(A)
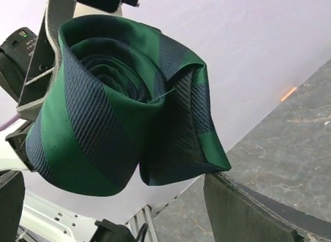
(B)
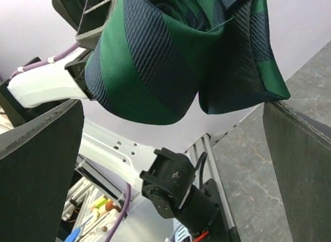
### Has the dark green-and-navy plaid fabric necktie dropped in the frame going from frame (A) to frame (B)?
No.

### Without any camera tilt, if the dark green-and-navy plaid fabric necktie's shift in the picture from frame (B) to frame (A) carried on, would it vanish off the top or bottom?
Bottom.

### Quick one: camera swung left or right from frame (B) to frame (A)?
Right.

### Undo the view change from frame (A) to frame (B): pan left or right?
Right.

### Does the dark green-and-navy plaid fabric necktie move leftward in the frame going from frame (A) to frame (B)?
No.

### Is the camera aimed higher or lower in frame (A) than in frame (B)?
Higher.

